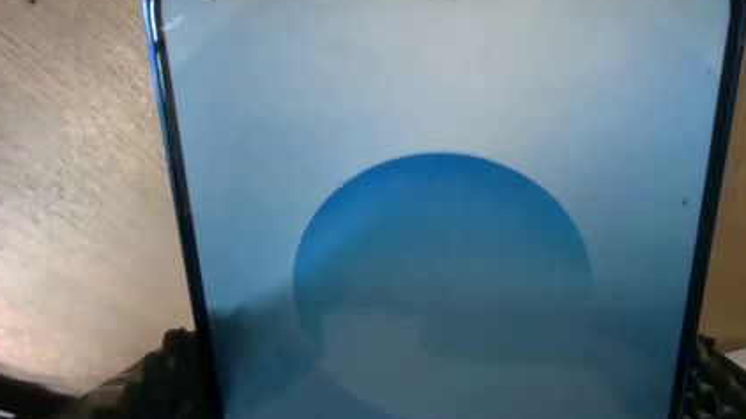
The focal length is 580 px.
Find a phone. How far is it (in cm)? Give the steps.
Location: (446, 94)
Endpoints: (177, 207), (715, 207)
Span in pixels = 715 − 177 = 538 px
True span ≈ 7.5 cm
Depth = focal length × true span ÷ span in pixels = 580 × 7.5 ÷ 538 = 8.1 cm
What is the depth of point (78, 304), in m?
0.347
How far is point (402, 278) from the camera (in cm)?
8.3
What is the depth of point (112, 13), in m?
0.205
